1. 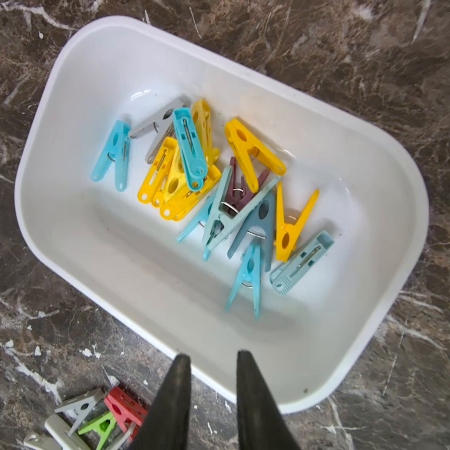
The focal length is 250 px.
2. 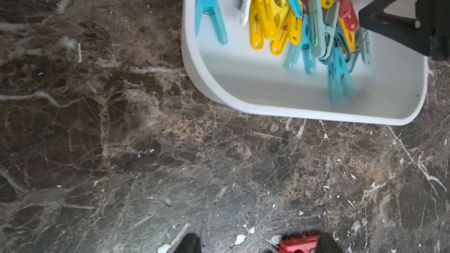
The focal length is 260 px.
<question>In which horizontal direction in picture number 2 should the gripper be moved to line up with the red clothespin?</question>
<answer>right</answer>
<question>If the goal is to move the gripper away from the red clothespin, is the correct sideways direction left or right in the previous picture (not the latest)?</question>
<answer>right</answer>
